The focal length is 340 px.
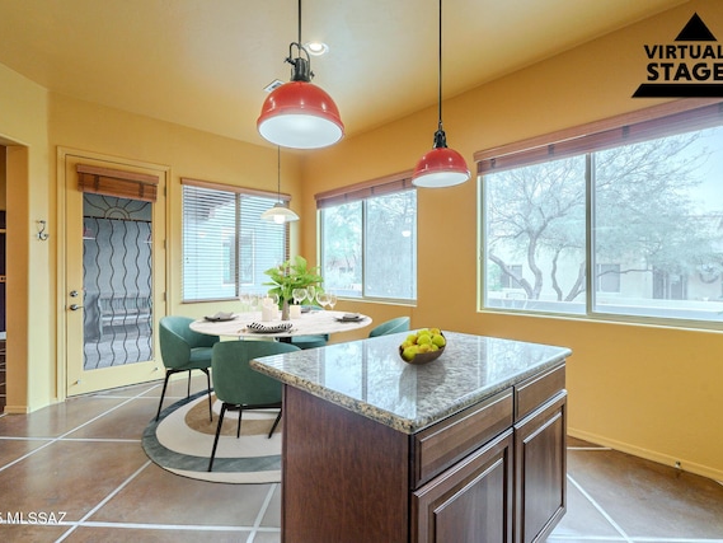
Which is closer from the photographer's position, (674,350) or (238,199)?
(674,350)

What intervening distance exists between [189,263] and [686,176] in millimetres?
4781

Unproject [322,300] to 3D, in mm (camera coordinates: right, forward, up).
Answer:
(-389, 3405, -289)

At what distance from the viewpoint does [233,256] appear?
184 inches

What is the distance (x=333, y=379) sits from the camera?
1.25 metres

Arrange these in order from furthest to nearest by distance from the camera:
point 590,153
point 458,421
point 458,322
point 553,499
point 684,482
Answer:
point 458,322 > point 590,153 > point 684,482 > point 553,499 > point 458,421

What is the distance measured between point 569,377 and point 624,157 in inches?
67.3

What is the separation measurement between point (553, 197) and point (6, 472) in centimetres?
437

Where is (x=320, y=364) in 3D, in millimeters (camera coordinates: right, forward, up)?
(-173, 1466, -395)

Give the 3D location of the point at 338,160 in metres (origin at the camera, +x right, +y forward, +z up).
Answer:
(-0.31, 4.74, 1.52)

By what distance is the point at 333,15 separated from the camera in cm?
232

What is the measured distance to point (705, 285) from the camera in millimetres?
2209

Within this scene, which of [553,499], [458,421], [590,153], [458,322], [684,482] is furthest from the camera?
[458,322]

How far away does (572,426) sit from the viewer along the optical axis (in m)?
2.73

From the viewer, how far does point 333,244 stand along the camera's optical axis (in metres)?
4.98

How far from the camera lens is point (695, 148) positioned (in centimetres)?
225

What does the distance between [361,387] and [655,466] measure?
7.91 feet

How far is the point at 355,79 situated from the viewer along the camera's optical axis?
3.13 meters

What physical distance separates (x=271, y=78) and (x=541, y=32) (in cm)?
222

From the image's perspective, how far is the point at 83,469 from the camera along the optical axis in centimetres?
226

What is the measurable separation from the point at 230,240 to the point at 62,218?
5.62ft

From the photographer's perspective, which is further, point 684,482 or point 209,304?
point 209,304

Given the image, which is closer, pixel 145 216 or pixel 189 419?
pixel 189 419
